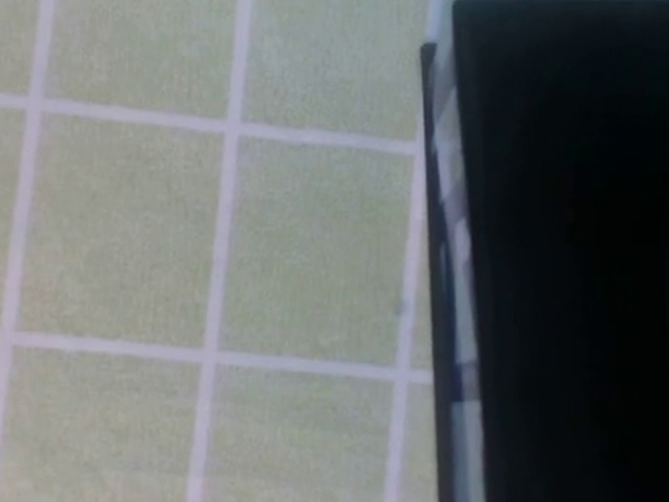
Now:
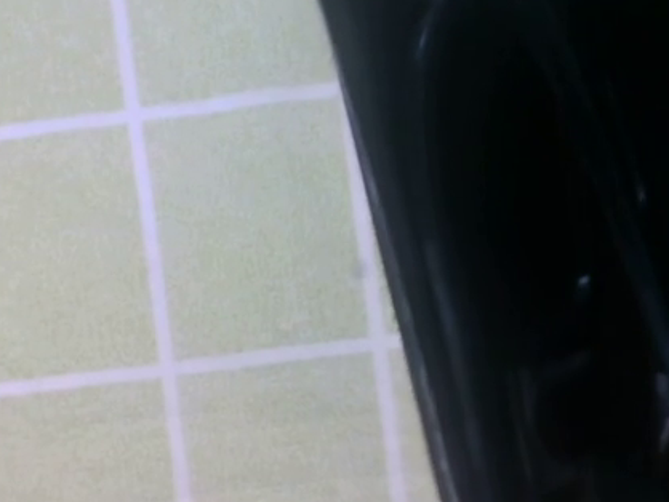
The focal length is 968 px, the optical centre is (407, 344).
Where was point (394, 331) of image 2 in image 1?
[422, 369]
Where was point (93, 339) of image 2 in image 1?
[147, 314]
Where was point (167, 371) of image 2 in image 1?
[208, 358]
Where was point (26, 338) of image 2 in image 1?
[85, 299]
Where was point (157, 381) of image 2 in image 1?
[197, 365]
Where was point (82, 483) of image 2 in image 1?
[104, 442]
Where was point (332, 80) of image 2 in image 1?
[413, 141]
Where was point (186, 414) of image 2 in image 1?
[216, 400]
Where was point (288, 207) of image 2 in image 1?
[350, 239]
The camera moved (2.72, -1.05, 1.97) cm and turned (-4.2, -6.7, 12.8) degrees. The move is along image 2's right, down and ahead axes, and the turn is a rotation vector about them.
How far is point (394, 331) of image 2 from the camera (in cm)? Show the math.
Same point in image 1: (422, 369)
Lens distortion: small
With the camera's turn undone = (422, 369) rotated by (4.2, 6.7, -12.8) degrees = (532, 282)
Shift in x = 532 - 394 = 138 px
Pixels from centre = 532 - 407 = 125 px
Depth = (focal length × move right - pixels from centre × move ahead) / shift = (968 × 2.72 - 125 × 1.97) / 138 = (2632.96 - 246.25) / 138 = 2386.71 / 138 = 17.3 cm
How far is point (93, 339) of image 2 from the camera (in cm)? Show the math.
Same point in image 1: (147, 314)
Lens distortion: small
With the camera's turn undone = (147, 314) rotated by (4.2, 6.7, -12.8) degrees = (256, 290)
Shift in x = 256 - 93 = 163 px
Pixels from centre = 256 - 407 = -151 px
Depth = (focal length × move right - pixels from centre × move ahead) / shift = (968 × 2.72 - (-151) × 1.97) / 163 = (2632.96 - (-297.47)) / 163 = 2930.43 / 163 = 18.0 cm
